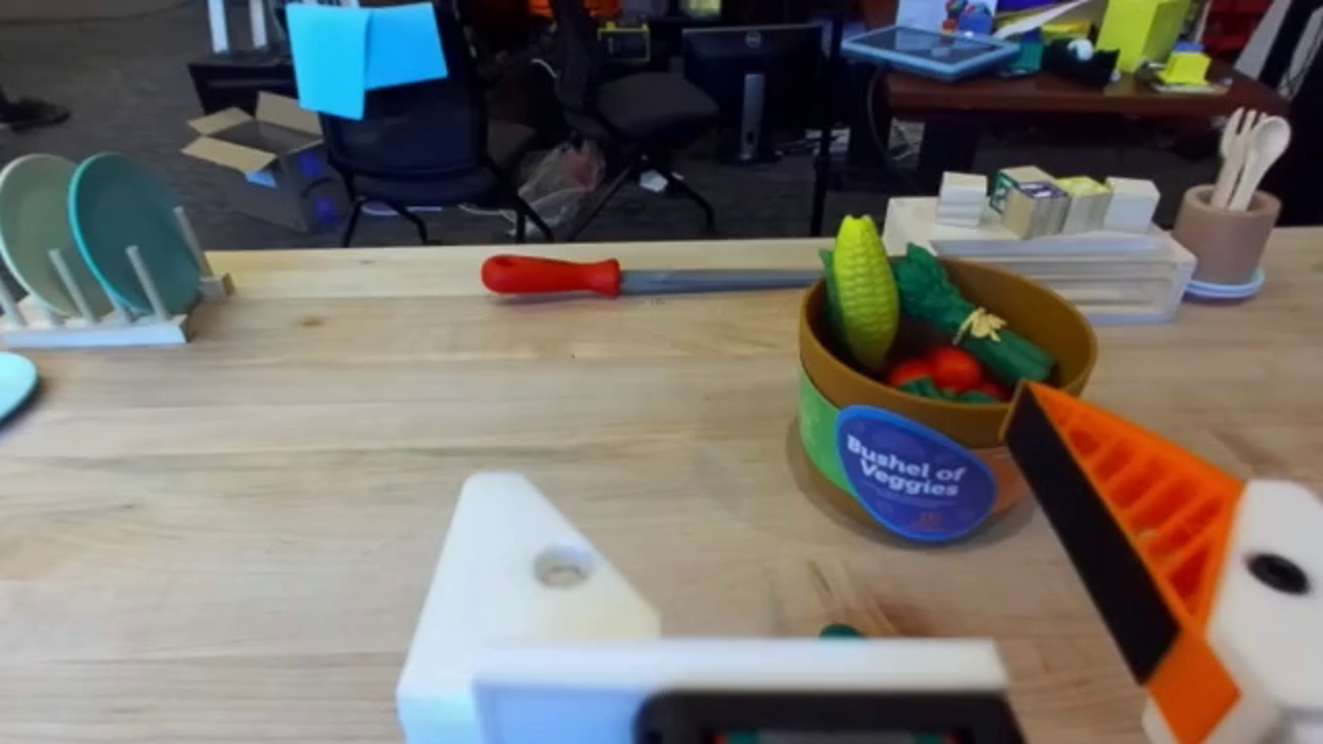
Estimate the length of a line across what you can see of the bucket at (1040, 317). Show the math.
Physical size ~ 11.6 cm
Opposite edges: (801, 378), (1007, 510)
Apparent size = sqrt((1007 - 801)**2 + (510 - 378)**2) = 245 px
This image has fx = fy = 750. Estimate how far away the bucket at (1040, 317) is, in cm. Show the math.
Depth = focal length * physical size / apparent size = 750 * 11.6 / 245 = 35.5 cm
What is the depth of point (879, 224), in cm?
262.9
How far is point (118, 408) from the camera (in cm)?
48.5
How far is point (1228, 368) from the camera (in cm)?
49.6
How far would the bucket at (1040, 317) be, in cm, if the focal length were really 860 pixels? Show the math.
Depth = focal length * physical size / apparent size = 860 * 11.6 / 245 = 40.7 cm
